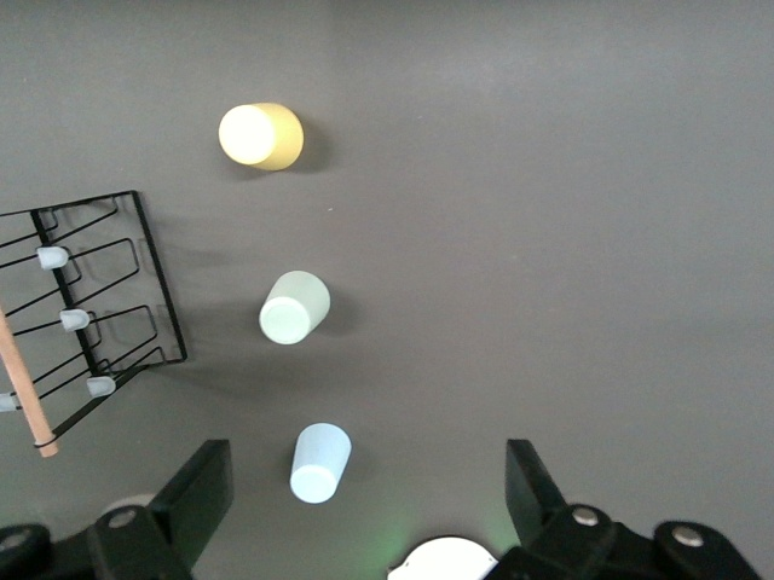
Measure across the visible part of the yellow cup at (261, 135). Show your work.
Physical size ≈ 6.4 cm
Endpoints: (261, 103), (261, 168)
Size in pixels = 168 - 103 = 65 px
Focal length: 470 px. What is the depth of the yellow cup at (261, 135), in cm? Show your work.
Depth = focal length * physical size / size in pixels = 470 * 6.4 / 65 = 46.3 cm
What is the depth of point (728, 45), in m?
0.51
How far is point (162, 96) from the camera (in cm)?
53.2
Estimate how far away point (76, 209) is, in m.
0.57
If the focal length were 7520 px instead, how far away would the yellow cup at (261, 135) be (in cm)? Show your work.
Depth = focal length * physical size / size in pixels = 7520 * 6.4 / 65 = 740.4 cm
